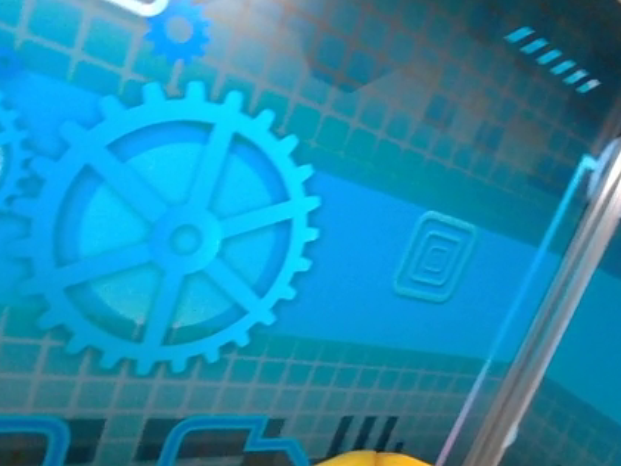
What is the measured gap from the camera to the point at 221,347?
24.42 inches

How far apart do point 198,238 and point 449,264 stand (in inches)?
13.59

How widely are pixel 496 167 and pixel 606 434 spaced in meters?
0.43

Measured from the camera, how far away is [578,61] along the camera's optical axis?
72.8cm

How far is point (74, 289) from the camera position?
20.61 inches

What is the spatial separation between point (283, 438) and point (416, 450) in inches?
10.05

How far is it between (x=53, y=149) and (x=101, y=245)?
0.297ft

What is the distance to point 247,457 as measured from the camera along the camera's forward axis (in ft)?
2.27

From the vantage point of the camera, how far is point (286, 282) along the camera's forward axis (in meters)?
0.63

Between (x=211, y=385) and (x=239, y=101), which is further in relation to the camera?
(x=211, y=385)

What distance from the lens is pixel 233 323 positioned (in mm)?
618

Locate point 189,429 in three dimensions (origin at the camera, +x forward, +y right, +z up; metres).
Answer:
(0.635, -0.133, -0.218)

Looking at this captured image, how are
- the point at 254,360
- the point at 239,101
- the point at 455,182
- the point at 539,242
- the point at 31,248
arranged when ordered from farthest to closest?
the point at 539,242 → the point at 455,182 → the point at 254,360 → the point at 239,101 → the point at 31,248

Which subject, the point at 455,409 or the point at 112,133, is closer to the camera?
the point at 112,133

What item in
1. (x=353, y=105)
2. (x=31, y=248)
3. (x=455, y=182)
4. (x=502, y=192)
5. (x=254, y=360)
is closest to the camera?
(x=31, y=248)

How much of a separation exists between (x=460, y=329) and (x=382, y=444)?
20.3cm

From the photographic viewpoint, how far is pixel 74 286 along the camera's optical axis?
0.52 metres

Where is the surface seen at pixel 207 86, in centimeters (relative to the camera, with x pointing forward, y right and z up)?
(51.9, -8.8, 12.6)

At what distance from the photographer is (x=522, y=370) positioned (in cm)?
88.9

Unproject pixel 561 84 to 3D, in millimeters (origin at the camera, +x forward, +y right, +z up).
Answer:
(728, 325, 192)

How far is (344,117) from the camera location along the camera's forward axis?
59.6cm

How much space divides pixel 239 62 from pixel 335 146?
133 millimetres

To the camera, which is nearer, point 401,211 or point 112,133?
point 112,133
